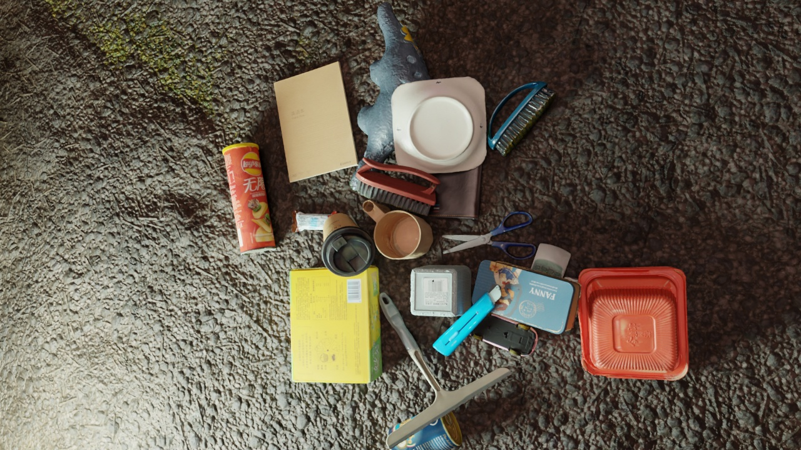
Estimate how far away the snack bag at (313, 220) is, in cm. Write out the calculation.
Edge pixels: (293, 213), (329, 216)
Physical size parallel to the image plane ≈ 7.0 cm
Size in the image = √((329 − 293)² + (216 − 213)²) = 36 px
Focal length ≈ 570 px
Depth = focal length × physical size ÷ size in the image = 570 × 7.0 ÷ 36 = 110.8 cm
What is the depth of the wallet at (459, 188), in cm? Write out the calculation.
Edge pixels: (456, 172), (456, 218)
Physical size parallel to the image plane ≈ 8.4 cm
Size in the image = 218 − 172 = 46 px
Depth = focal length × physical size ÷ size in the image = 570 × 8.4 ÷ 46 = 104.1 cm
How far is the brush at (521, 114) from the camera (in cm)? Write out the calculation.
Edge pixels: (544, 81), (489, 147)
Physical size parallel to the image plane ≈ 14.8 cm
Size in the image = √((544 − 489)² + (147 − 81)²) = 86 px
Depth = focal length × physical size ÷ size in the image = 570 × 14.8 ÷ 86 = 98.1 cm
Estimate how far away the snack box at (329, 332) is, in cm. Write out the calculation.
Edge pixels: (324, 267), (324, 382)
Physical size parallel to the image plane ≈ 21.4 cm
Size in the image = 382 − 267 = 115 px
Depth = focal length × physical size ÷ size in the image = 570 × 21.4 ÷ 115 = 106.1 cm
